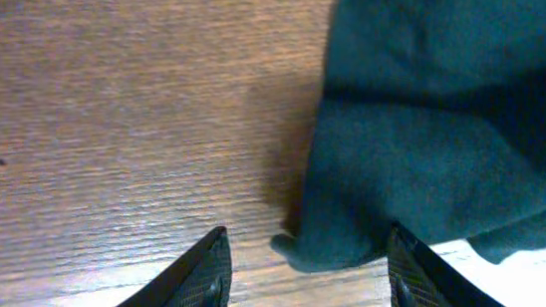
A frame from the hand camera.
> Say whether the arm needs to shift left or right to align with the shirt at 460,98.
Right.
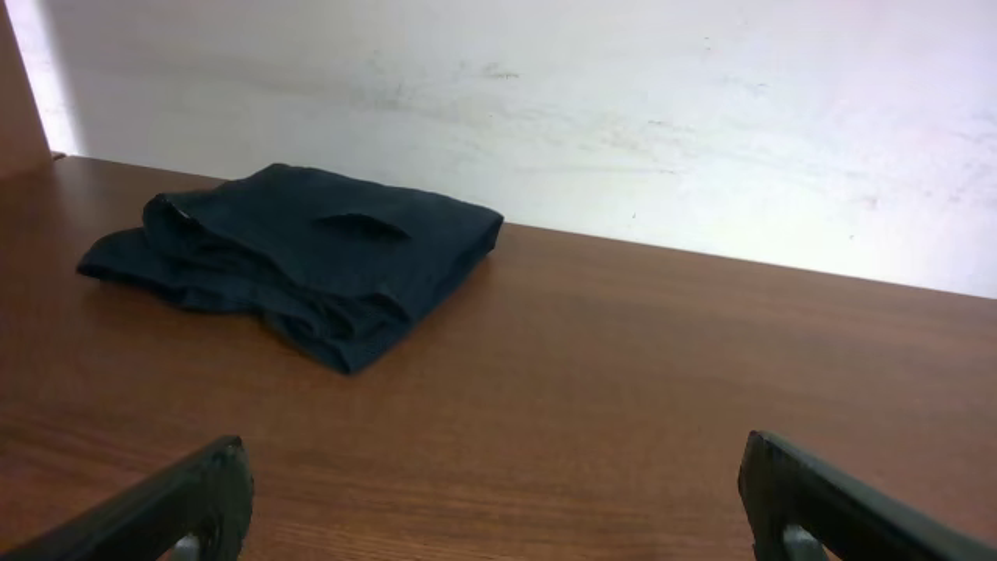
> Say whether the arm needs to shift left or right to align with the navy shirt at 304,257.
Left.
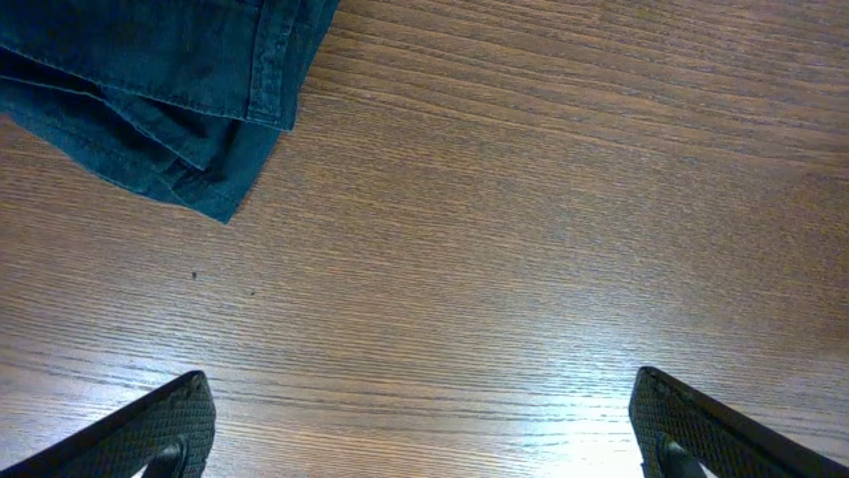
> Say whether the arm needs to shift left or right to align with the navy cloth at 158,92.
Left.
